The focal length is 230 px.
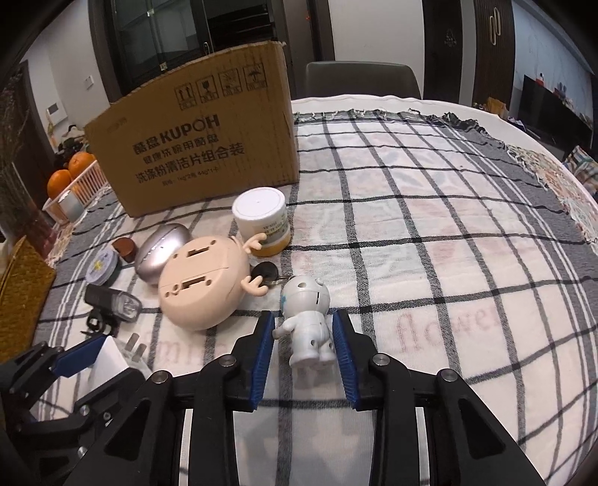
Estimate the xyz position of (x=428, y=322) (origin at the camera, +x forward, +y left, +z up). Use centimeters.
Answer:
(12.9, -8.2, -4.2)

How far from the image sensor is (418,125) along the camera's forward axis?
13.46 inches

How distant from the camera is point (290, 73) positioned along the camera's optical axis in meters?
1.21

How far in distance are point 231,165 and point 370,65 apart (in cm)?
64.5

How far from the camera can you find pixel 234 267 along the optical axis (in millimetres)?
135

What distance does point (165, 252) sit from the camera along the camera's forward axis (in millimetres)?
163

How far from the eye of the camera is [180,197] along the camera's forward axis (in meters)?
0.23

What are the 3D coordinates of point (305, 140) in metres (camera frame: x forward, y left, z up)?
(0.316, -0.005, 0.177)

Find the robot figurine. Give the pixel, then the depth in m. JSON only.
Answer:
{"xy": [308, 321], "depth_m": 0.108}

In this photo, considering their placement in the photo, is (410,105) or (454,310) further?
(410,105)

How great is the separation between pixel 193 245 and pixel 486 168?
0.38 metres

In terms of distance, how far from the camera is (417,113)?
40.2 cm

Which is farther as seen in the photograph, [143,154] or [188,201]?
[188,201]

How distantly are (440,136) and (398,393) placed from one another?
0.41m

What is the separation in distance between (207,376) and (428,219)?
0.667 ft

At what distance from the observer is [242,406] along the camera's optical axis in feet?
0.20

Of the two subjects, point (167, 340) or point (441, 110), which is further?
point (441, 110)

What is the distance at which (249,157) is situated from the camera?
204 mm
